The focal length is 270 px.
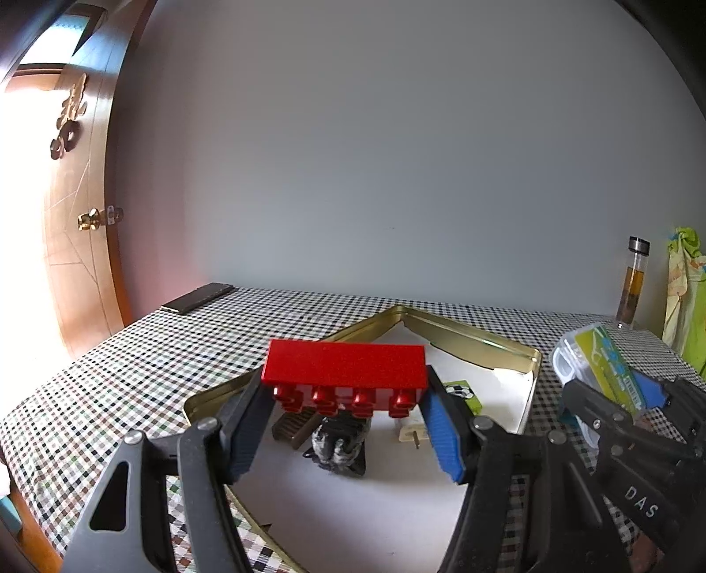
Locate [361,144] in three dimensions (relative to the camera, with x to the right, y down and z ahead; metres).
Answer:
(0.030, -0.286, 0.434)

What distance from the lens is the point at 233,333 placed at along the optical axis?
0.357m

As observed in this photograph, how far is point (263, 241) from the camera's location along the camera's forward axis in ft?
1.766

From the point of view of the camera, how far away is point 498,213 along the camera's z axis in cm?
42.2

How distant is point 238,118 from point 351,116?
253 millimetres

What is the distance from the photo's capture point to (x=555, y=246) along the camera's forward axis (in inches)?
16.18

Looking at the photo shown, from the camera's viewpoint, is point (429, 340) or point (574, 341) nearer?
point (574, 341)

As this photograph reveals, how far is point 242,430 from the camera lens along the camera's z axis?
0.072 m

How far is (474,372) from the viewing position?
0.882 feet

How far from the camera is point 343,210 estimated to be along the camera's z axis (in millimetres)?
485

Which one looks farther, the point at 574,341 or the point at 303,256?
the point at 303,256

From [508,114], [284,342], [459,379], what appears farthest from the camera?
[508,114]

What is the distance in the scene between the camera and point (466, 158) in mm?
402

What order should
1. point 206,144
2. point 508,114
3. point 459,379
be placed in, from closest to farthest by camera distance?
1. point 459,379
2. point 508,114
3. point 206,144

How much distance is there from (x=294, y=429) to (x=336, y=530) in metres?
0.083

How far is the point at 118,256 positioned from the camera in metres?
0.545

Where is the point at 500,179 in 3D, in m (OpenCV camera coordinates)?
(0.285, -0.222, 0.399)

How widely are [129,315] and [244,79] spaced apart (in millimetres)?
705

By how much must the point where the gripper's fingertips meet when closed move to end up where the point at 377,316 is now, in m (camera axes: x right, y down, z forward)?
(0.037, -0.016, 0.179)

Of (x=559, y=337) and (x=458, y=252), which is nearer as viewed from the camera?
(x=559, y=337)

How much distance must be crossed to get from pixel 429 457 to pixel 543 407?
0.148 meters

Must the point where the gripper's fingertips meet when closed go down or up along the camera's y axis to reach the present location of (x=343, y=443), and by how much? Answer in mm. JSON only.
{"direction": "down", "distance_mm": 46}

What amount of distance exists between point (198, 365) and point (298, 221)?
33.7 cm

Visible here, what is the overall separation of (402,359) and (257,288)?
529mm

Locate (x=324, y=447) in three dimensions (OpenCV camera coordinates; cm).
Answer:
(-1.2, 8.4, 13.7)

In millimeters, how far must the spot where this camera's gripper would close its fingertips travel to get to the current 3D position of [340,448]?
48

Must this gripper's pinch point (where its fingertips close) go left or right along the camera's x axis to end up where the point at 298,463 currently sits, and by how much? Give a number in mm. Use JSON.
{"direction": "left", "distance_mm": 33}
